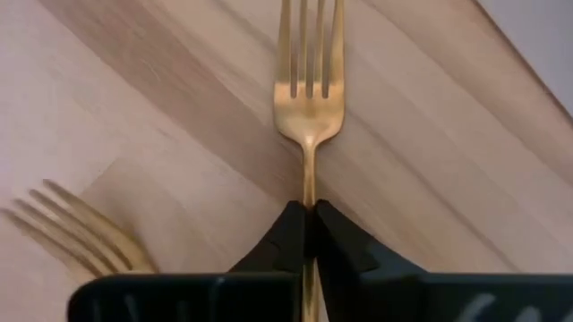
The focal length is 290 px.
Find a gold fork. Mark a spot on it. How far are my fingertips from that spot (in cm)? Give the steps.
Where the fingertips would meet: at (312, 211), depth ≈ 10.9 cm
Gold fork: at (72, 231), depth ≈ 11.4 cm
Forward = object depth − fingertip depth = 11.4 − 10.9 = 0.5 cm
Right of the fingertips ≈ -9.4 cm
Down from the fingertips ≈ 0.9 cm
Total distance = √(forward² + right² + down²) = √(0.5² + (-9.4)² + 0.9²) = 9.5 cm
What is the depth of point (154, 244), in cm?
11.2
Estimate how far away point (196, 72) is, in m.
0.11
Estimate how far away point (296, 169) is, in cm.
11.1
